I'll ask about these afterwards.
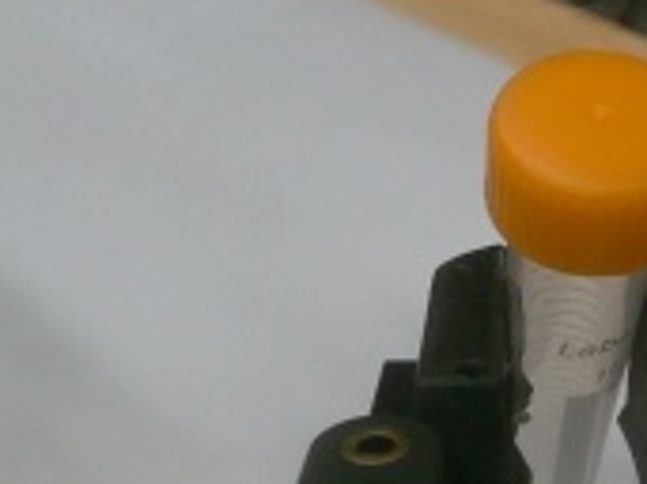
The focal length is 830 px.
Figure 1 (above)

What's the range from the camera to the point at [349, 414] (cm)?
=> 27.0 cm
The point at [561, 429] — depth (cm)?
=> 9.4 cm
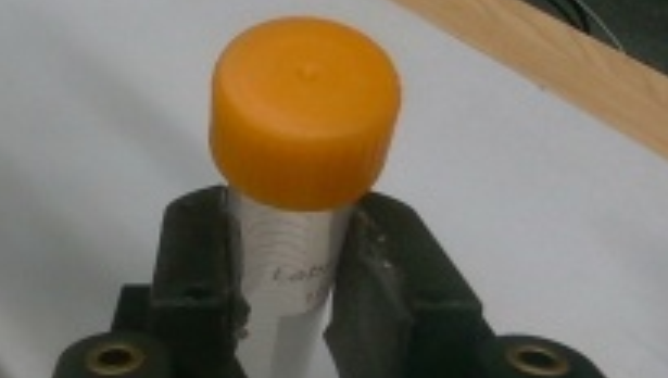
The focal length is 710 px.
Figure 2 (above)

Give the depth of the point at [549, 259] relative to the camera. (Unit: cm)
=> 31.0 cm
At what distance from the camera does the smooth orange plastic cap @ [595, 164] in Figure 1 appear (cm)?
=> 5.9 cm
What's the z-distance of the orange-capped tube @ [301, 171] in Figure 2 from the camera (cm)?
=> 6.3 cm
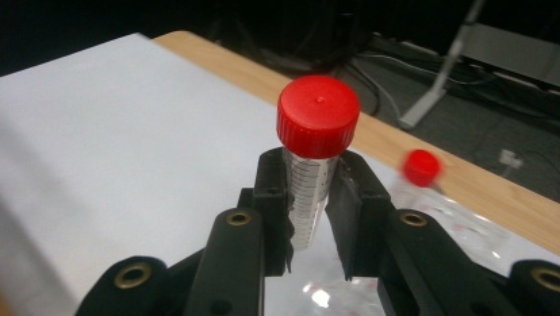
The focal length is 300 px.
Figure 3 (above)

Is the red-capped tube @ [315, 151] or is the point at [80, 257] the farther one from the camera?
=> the point at [80, 257]
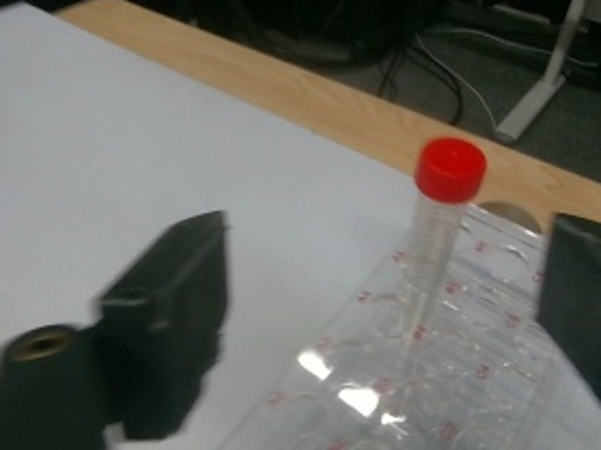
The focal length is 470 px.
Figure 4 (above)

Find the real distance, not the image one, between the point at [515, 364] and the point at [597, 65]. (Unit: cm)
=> 182.2 cm
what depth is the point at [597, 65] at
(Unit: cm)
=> 156.1 cm
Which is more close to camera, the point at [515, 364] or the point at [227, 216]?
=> the point at [515, 364]
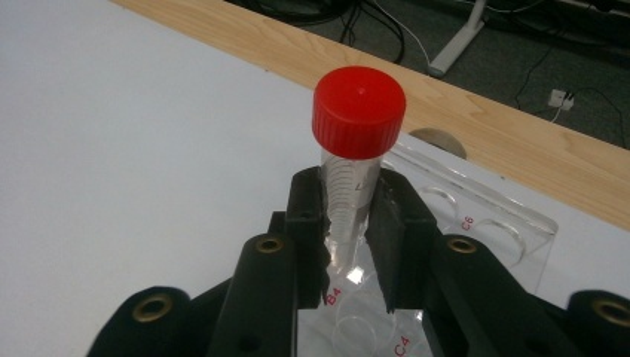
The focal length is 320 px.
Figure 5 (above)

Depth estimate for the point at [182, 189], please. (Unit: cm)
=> 21.0 cm
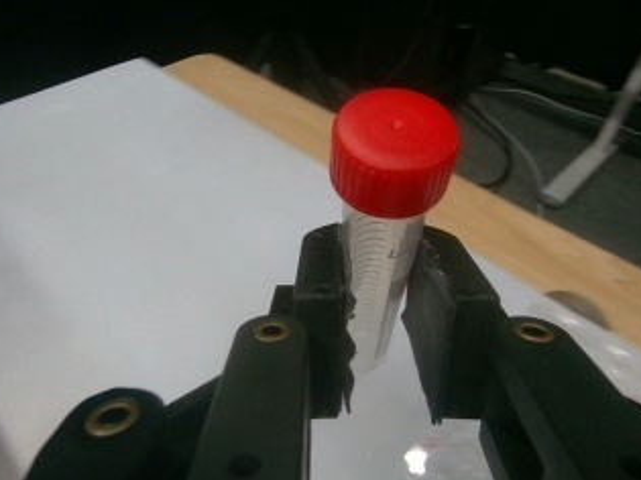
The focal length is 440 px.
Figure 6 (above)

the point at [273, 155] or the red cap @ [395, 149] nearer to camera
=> the red cap @ [395, 149]
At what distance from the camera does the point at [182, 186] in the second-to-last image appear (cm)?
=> 21.2 cm
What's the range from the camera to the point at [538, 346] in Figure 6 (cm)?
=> 6.4 cm
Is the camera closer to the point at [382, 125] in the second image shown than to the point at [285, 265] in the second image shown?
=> yes
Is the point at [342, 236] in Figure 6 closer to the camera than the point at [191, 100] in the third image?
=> yes
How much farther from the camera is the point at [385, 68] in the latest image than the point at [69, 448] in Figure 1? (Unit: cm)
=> 122.7 cm
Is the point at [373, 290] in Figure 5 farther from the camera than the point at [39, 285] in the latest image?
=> no
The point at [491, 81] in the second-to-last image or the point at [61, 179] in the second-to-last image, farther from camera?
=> the point at [491, 81] in the second-to-last image
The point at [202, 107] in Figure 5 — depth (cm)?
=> 25.5 cm
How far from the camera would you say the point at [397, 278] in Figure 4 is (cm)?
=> 17.7 cm
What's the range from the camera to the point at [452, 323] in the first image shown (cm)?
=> 8.3 cm
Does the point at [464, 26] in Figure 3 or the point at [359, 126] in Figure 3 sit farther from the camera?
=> the point at [464, 26] in Figure 3
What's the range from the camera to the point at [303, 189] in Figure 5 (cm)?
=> 8.6 cm
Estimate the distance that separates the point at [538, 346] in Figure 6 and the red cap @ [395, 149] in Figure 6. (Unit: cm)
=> 3.6 cm
